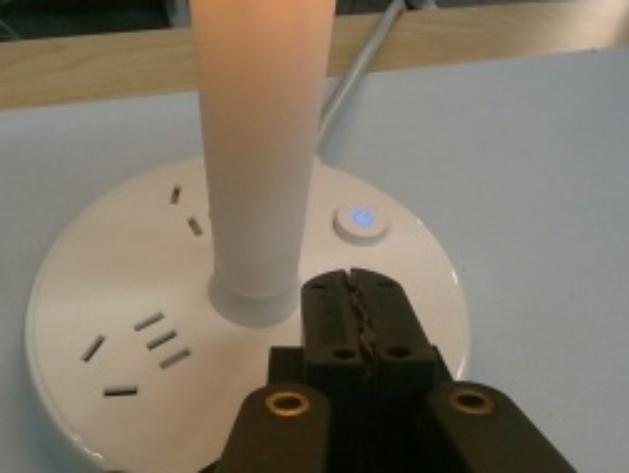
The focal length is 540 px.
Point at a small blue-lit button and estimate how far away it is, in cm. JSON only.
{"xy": [359, 222], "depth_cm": 15.7}
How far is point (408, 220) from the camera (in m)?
0.164
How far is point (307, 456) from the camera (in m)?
0.062
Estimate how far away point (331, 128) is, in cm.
23.7
